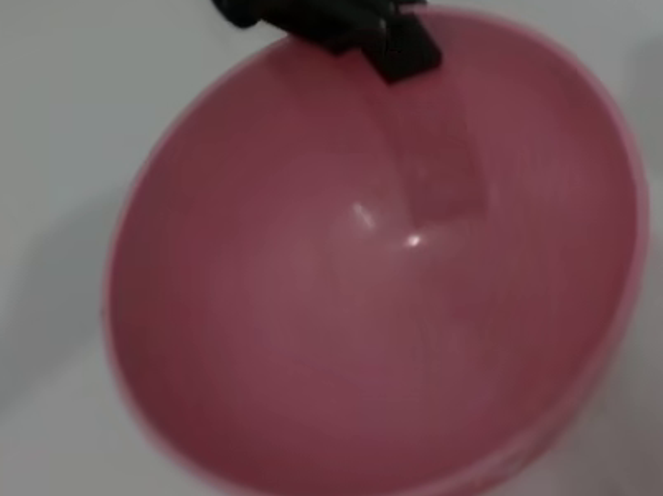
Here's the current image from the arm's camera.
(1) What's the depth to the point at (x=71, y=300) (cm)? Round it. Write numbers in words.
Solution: forty-six centimetres
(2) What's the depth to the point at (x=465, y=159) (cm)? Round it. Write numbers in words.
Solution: thirty-eight centimetres
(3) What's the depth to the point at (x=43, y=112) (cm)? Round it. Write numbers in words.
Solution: fifty-two centimetres
